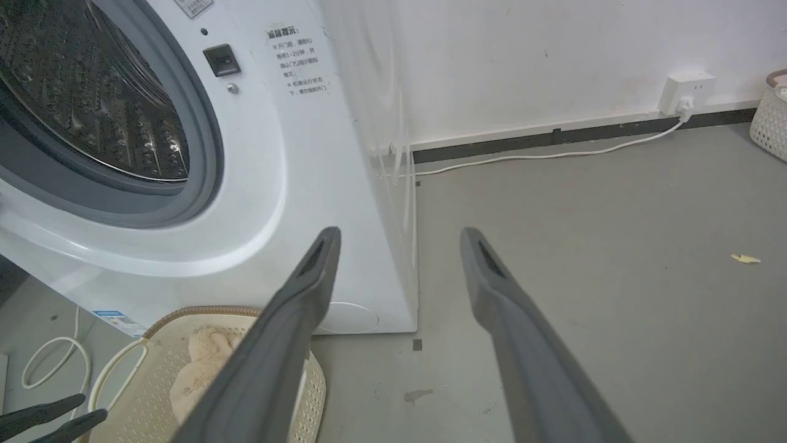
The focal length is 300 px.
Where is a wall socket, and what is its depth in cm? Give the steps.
Pixel: (692, 85)
Opposite edges: (661, 95), (712, 91)
Size in pixels = √((712 - 661)² + (95 - 91)²) = 51 px
Actual size ≈ 11.2 cm
Distance from the camera = focal length · actual size / size in pixels = 300 · 11.2 / 51 = 65.9 cm
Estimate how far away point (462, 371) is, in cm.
48.9
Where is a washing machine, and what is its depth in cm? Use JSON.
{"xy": [203, 128], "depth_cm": 28.0}
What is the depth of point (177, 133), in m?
0.505
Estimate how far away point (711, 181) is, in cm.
64.7
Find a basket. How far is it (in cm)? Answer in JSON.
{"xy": [140, 422], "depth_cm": 44.0}
